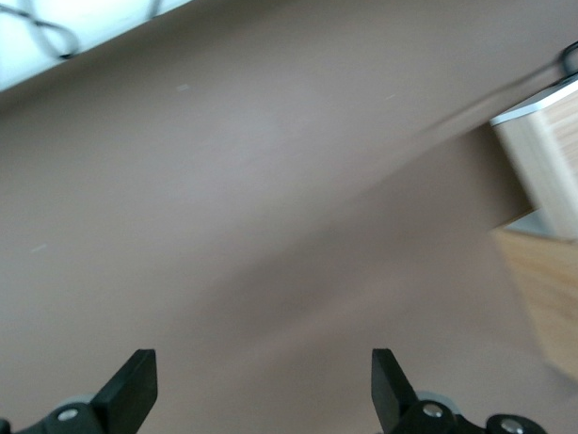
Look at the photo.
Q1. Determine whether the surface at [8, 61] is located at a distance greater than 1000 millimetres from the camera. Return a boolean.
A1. False

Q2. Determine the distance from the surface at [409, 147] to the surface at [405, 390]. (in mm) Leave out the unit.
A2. 491

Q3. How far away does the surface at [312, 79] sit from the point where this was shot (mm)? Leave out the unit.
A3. 532

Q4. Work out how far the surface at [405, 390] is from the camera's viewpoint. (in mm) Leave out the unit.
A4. 116

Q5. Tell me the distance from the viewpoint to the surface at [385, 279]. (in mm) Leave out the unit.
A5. 576

